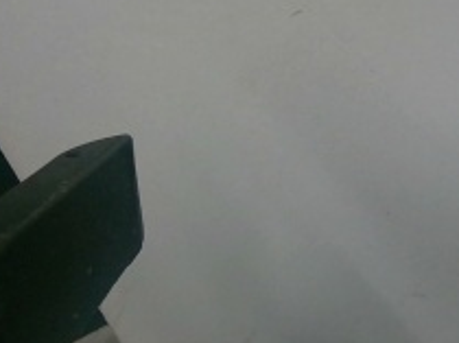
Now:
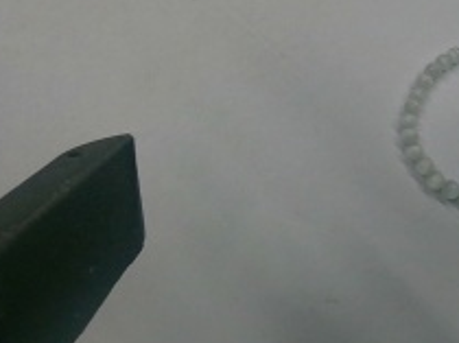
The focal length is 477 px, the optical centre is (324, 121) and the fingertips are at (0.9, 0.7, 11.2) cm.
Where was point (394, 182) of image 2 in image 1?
out of view
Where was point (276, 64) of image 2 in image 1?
[366, 78]
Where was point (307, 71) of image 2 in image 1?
[394, 86]
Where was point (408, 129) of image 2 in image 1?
out of view
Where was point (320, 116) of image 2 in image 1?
[406, 128]
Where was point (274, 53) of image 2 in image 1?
[364, 68]
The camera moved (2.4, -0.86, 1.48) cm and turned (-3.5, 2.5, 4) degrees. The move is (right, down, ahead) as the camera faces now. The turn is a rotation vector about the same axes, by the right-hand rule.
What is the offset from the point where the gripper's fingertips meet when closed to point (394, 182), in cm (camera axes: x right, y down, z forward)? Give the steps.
Match in image 1: out of view, so can't triangulate
Depth ≈ 15.4 cm
Right of the camera = (x - centre x) * depth / focal length = (394 - 324) * 15.4 / 477 = 2.3 cm
Down from the camera = (y - centre y) * depth / focal length = (182 - 121) * 15.4 / 477 = 2.0 cm
Offset = (right, down, depth) - fingertips = (2.3, 2.0, 15.4) - (0.9, 0.7, 11.2) = (1.4, 1.3, 4.2) cm
Is that point where the fingertips would close? no
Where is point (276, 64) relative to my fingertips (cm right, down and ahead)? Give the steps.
Match in image 1: (366, 78)
Lens distortion: small
Without the rotation = (366, 78) rotated by (3.5, -2.5, -4) degrees = (341, 46)
Parallax in x = 341 - 276 = 65 px
Pixels from centre = 341 - 324 = 17 px
Depth = (focal length * move right - pixels from centre * move ahead) / parallax = (477 * 2.4 - 17 * 1.48) / 65 = (1144.8 - 25.16) / 65 = 1119.64 / 65 = 17.2 cm
Right of the camera = (x - centre x) * depth / focal length = (276 - 324) * 17.2 / 477 = -1.7 cm
Down from the camera = (y - centre y) * depth / focal length = (64 - 121) * 17.2 / 477 = -2.1 cm
Offset = (right, down, depth) - fingertips = (-1.7, -2.1, 17.2) - (0.9, 0.7, 11.2) = (-2.6, -2.8, 6.0) cm
Is that point where the fingertips would close? no
